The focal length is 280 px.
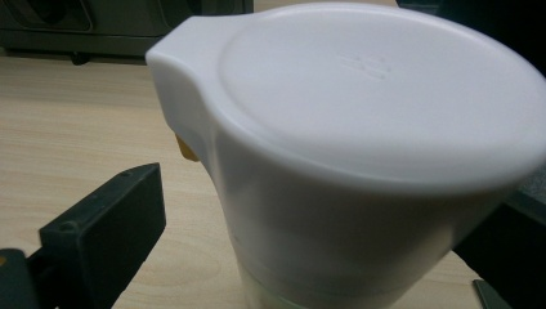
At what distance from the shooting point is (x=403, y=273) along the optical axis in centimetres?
6.3

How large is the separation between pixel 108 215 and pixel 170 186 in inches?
7.17

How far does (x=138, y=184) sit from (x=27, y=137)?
0.29 m

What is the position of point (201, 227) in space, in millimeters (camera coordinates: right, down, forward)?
(-54, 55, 211)

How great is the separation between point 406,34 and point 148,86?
330 mm

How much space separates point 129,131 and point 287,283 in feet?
0.87

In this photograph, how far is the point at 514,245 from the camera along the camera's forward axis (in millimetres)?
64

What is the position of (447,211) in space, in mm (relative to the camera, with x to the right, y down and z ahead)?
(28, 9, 44)

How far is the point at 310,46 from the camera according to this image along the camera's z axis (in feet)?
0.23

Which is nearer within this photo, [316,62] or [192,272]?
[316,62]

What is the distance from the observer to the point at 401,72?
0.06 m

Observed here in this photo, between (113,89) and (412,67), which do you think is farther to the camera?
(113,89)

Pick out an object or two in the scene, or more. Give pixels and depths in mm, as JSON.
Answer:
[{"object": "white lidded container", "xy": [361, 148], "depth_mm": 45}]

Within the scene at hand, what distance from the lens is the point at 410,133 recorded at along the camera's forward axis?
4.9 centimetres

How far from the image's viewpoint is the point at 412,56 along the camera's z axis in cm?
6.8

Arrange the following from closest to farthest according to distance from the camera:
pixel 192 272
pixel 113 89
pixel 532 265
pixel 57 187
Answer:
1. pixel 532 265
2. pixel 192 272
3. pixel 57 187
4. pixel 113 89

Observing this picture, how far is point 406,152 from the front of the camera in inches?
1.77

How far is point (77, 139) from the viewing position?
276mm
